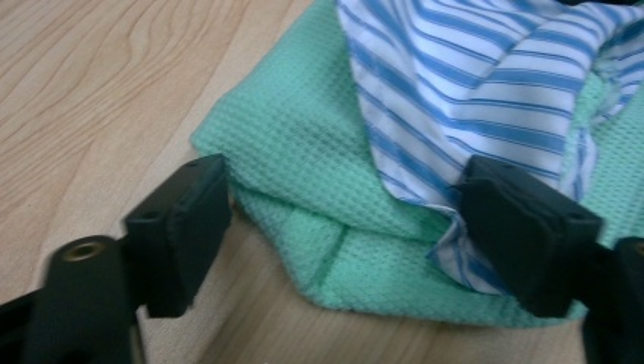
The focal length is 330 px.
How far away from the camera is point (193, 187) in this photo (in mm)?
73

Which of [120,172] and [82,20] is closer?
[120,172]

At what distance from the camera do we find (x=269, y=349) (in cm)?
9.1

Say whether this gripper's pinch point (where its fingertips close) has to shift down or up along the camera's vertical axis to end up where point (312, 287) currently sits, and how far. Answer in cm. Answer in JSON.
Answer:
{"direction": "down", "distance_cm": 2.8}

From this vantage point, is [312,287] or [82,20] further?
[82,20]

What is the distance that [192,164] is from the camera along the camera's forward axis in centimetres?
8.6

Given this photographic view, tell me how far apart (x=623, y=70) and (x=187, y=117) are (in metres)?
0.145

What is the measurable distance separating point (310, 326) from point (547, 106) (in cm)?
8.7

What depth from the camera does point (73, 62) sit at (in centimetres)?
12.2

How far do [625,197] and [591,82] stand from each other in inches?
1.59

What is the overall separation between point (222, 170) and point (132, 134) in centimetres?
4.9

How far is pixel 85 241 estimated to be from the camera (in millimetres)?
63

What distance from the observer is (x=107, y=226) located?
10.1cm

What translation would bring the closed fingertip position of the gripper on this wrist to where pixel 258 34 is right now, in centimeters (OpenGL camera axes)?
(-3.5, 6.1, -1.9)

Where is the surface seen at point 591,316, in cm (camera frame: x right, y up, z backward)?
(5.0, -2.5, -6.1)

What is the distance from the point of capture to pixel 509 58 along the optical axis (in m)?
0.096

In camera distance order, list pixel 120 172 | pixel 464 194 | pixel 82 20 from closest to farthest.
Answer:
pixel 464 194
pixel 120 172
pixel 82 20

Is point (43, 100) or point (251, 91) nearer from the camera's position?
point (251, 91)

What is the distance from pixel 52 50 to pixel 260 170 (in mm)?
104

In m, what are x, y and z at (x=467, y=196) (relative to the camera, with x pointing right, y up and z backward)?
(0.038, -0.004, -0.085)

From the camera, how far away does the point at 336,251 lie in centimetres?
8.8

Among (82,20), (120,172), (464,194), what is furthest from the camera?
(82,20)

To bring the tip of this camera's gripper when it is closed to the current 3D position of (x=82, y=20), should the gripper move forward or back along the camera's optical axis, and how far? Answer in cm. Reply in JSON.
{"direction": "forward", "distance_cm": 1.8}

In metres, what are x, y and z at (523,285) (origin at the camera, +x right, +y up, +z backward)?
(0.042, -0.022, -0.069)

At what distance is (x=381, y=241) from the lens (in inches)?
3.52

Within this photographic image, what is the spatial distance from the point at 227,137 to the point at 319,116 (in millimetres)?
26

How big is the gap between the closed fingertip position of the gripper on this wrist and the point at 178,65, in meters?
0.080
